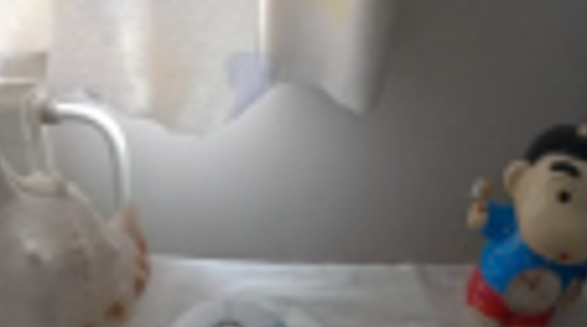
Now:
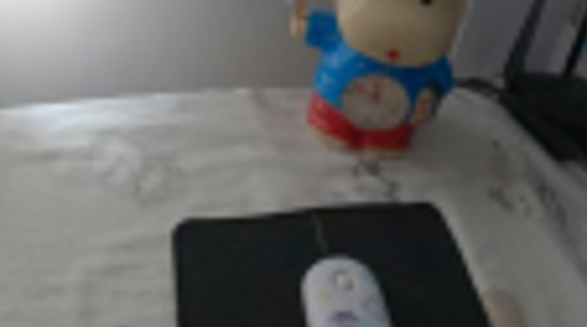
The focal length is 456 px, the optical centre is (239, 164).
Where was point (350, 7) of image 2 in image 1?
[530, 208]
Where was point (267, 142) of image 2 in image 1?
[433, 321]
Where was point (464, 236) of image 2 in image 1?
out of view
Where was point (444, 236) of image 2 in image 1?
out of view
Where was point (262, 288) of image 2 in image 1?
out of view
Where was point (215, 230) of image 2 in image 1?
out of view
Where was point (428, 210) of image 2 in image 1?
out of view
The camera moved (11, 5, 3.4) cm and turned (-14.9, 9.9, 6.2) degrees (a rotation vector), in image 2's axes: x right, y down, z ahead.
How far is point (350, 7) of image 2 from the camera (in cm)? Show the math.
Same point in image 1: (530, 208)
Lens distortion: too large to triangulate
Depth ≈ 35.3 cm
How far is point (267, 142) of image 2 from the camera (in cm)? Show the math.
Same point in image 1: (433, 321)
Lens distortion: too large to triangulate
Depth ≈ 45.5 cm
